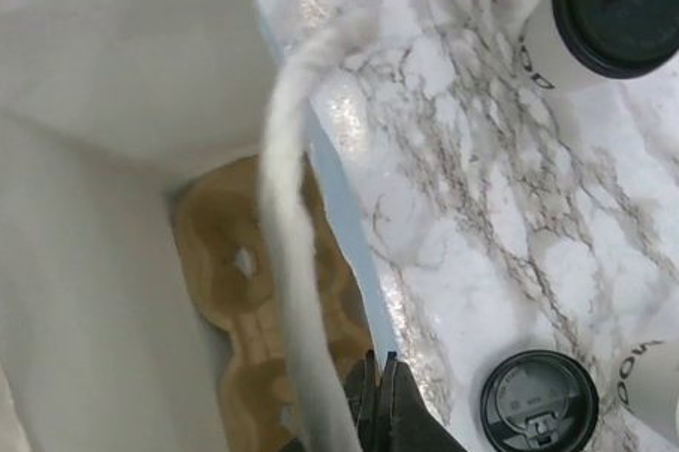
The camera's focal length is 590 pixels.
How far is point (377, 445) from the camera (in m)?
0.093
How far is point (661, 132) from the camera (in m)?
0.473
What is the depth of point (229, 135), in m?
0.265
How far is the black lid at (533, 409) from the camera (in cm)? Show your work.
True size ≈ 9.1 cm
Edge pixels: (480, 409), (597, 409)
Size in pixels = 597 - 480 = 117 px
Distance = focal length * true size / size in pixels = 590 * 9.1 / 117 = 45.9 cm
